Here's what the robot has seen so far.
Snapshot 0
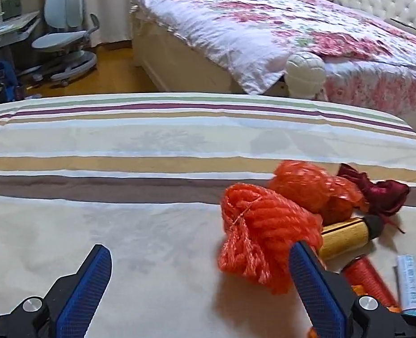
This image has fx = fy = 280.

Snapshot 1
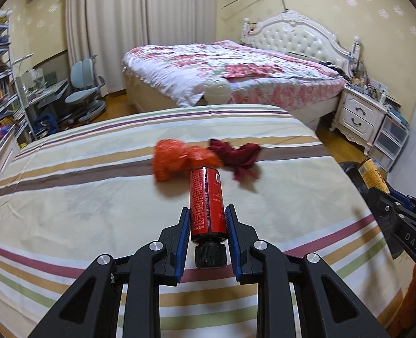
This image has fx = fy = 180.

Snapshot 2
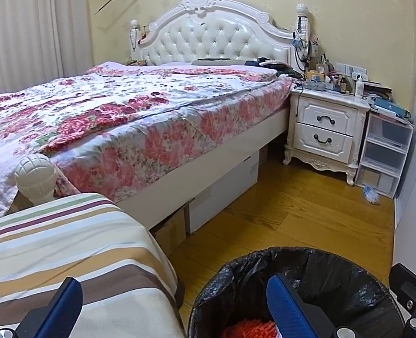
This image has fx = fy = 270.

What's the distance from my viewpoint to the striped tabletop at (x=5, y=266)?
8.3 inches.
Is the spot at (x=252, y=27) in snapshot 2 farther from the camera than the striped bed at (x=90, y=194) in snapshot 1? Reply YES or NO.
YES.
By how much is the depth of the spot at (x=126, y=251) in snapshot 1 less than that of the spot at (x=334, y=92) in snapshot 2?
59.6 inches.
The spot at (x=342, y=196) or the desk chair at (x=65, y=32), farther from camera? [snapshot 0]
The desk chair at (x=65, y=32).
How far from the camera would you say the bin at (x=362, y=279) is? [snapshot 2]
11.8 inches.
